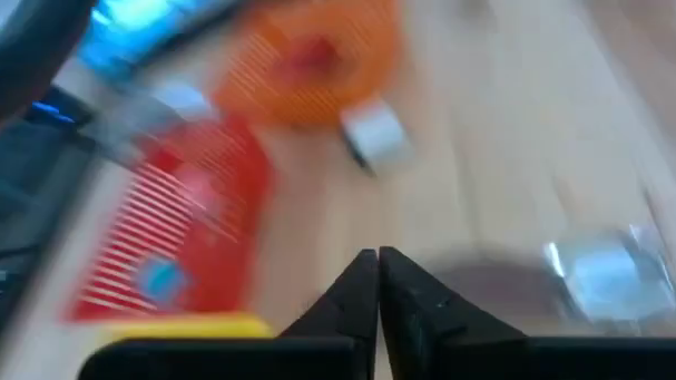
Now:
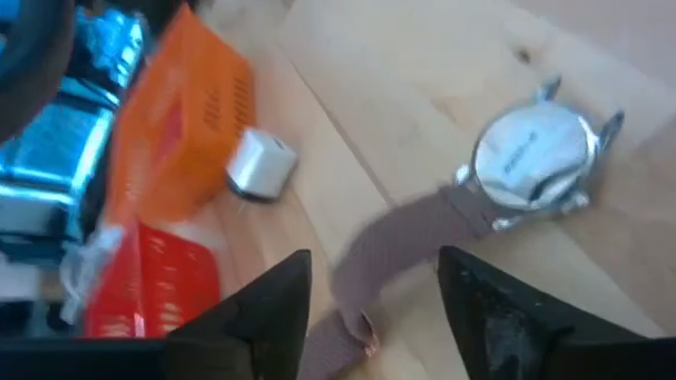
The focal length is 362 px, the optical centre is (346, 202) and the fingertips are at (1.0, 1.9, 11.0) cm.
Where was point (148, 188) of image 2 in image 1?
[261, 88]
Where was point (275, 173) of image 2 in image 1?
[384, 148]
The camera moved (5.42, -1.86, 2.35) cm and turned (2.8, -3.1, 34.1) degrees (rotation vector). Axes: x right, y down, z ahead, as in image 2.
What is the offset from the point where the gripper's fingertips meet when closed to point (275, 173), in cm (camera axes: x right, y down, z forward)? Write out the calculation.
Match in image 1: (384, 148)
Lens distortion: small
Corrected for the turn = (384, 148) rotated by (-2.8, 3.1, -34.1) degrees = (371, 147)
Disparity in x = 371 - 275 = 96 px
Pixels from centre = 371 - 346 = 25 px
Depth = (focal length * move right - pixels from centre * move ahead) / disparity = (362 * 5.42 - 25 * 2.35) / 96 = (1962.04 - 58.75) / 96 = 1903.29 / 96 = 19.8 cm
Right of the camera = (x - centre x) * depth / focal length = (275 - 346) * 19.8 / 362 = -3.9 cm
Down from the camera = (y - centre y) * depth / focal length = (173 - 202) * 19.8 / 362 = -1.6 cm
Offset = (right, down, depth) - fingertips = (-3.9, -1.6, 19.8) - (1.0, 1.9, 11.0) = (-4.9, -3.5, 8.8) cm
Would closing now pinch that exact spot? no
